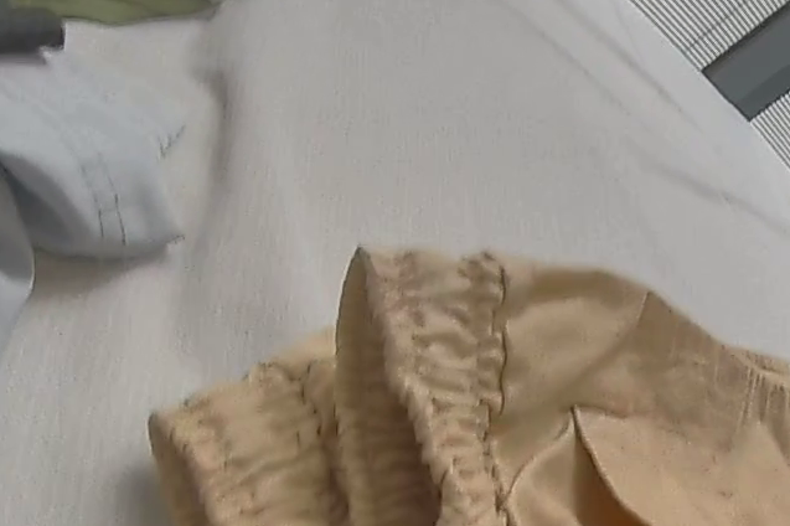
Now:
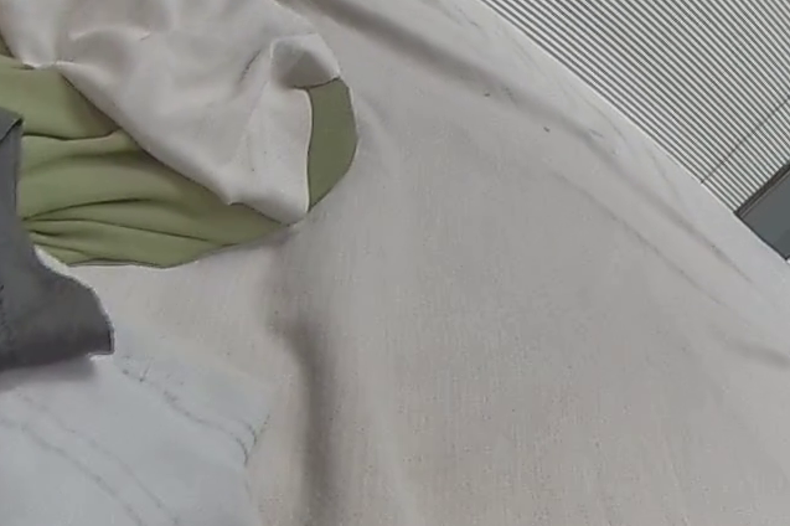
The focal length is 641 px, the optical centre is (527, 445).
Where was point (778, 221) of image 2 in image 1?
[749, 77]
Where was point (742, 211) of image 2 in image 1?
[709, 64]
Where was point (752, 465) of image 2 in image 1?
[653, 261]
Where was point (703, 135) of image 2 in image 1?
out of view
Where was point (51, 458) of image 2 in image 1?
[13, 107]
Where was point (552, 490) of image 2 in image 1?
[434, 226]
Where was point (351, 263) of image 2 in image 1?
[271, 34]
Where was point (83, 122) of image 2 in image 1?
out of view
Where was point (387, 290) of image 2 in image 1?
[301, 58]
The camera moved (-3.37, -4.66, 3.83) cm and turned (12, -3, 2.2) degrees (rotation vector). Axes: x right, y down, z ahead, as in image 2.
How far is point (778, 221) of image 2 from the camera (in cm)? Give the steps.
Match in image 1: (749, 77)
Lens distortion: too large to triangulate
Depth ≈ 131.7 cm
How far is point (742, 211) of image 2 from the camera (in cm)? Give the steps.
Match in image 1: (709, 64)
Lens distortion: too large to triangulate
Depth ≈ 137.5 cm
